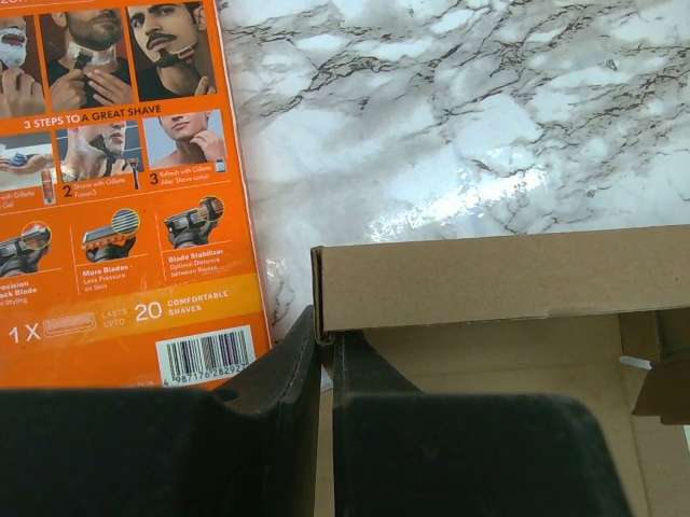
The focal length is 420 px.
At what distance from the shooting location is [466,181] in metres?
0.20

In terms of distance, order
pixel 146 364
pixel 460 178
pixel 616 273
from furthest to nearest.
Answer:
pixel 460 178
pixel 146 364
pixel 616 273

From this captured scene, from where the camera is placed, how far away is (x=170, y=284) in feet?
0.52

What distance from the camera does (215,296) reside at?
0.525ft

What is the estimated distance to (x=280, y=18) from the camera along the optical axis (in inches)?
7.84

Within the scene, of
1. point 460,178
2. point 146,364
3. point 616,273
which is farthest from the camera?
point 460,178

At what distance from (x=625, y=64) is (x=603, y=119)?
0.03m

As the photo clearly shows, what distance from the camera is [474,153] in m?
0.20

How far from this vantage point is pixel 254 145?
19.2cm

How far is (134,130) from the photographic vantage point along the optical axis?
16.2 cm

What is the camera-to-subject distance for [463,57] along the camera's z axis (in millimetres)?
207

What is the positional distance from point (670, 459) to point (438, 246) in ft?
0.54

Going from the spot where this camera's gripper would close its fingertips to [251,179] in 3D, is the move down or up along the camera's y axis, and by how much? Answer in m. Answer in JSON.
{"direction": "up", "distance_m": 0.057}

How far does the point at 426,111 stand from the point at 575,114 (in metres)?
0.08

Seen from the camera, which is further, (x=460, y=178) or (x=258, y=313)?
(x=460, y=178)

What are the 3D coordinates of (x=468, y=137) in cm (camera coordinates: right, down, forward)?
(5.8, -6.1, 20.3)

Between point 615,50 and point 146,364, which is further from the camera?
point 615,50

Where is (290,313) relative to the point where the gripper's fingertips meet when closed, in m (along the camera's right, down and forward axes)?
(-0.019, 0.003, 0.037)

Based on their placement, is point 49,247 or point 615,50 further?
point 615,50

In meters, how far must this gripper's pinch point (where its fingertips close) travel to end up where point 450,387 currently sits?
0.07

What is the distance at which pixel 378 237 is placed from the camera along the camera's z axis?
0.19 meters

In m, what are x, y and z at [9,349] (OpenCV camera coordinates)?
(-0.122, 0.031, 0.151)

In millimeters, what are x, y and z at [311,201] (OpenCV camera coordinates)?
(-17, -28, 192)

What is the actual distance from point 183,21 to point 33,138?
0.07 m

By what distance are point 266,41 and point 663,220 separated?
8.43 inches

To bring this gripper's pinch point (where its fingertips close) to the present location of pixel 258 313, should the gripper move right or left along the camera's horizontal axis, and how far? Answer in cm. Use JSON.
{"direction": "left", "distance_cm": 2.8}

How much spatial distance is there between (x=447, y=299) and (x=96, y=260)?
5.11 inches
